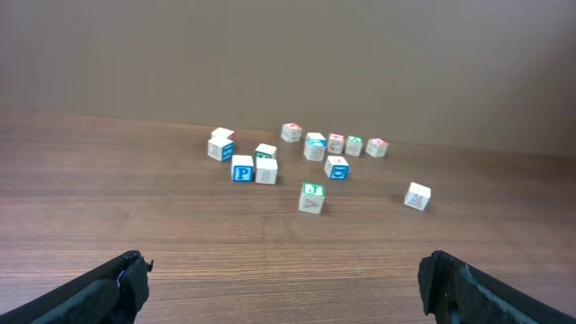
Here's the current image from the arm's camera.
Query: How far away from the viewer does the bird-marked cube at column 312, row 193 sit? I need it in centimeters. Reply in plain English.
Result: 40.0 centimeters.
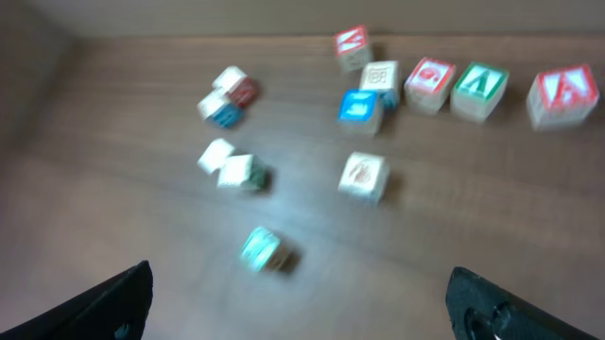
Query: How far away from the viewer does the bird-marked cube at column 563, row 93 sit? I need it in centimeters. Reply in plain English.
Result: 22.1 centimeters.
